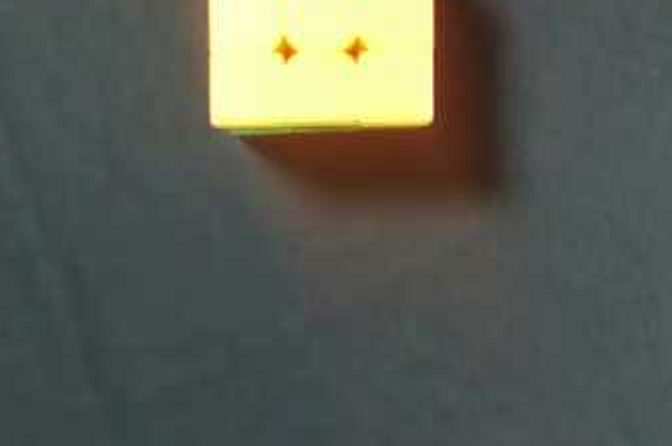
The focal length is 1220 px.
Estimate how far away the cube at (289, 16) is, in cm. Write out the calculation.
Actual size: about 5.7 cm
Endpoints: (211, 18), (434, 15)
Apparent size = sqrt((434 - 211)^2 + (18 - 15)^2) = 223 px
Depth = focal length * actual size / apparent size = 1220 * 5.7 / 223 = 31.2 cm
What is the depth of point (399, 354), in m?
0.374
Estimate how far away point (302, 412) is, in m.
0.374
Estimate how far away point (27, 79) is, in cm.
37.5
